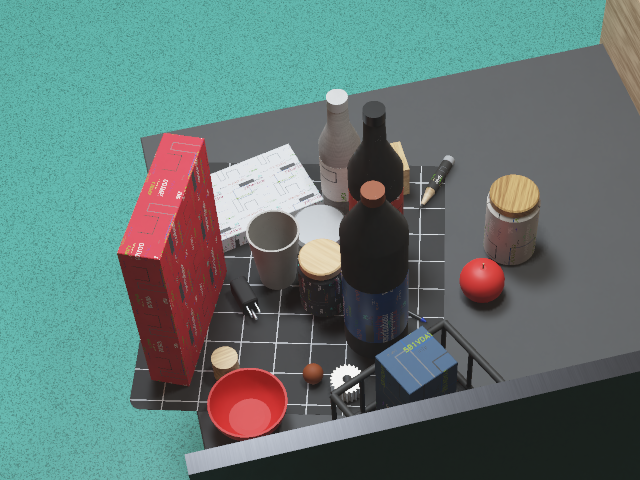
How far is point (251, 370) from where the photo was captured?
1837mm

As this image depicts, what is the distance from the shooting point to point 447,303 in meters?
1.939

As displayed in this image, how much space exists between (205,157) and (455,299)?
0.422 meters

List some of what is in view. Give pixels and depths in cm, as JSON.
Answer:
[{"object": "jar", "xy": [320, 277], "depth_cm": 185.7}, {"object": "box", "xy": [174, 258], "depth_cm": 170.7}]

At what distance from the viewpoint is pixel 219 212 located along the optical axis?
202.0 cm

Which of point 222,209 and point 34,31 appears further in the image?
point 34,31

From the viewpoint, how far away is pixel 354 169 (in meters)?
1.834

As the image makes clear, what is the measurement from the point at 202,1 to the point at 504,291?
5.354 feet

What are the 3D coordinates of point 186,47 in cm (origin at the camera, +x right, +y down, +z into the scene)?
(-31.5, -45.4, 324.6)

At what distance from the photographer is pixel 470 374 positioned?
1814 millimetres

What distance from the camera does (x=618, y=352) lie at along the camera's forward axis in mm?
1877

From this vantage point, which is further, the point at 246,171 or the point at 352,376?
the point at 246,171

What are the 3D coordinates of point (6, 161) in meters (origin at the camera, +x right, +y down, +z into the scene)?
(-0.696, -0.174, 3.053)

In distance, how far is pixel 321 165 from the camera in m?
1.968

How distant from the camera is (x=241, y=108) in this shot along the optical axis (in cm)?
311.8

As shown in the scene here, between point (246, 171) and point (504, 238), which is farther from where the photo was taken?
point (246, 171)

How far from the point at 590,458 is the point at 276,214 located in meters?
0.740

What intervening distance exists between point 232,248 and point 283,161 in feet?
0.530
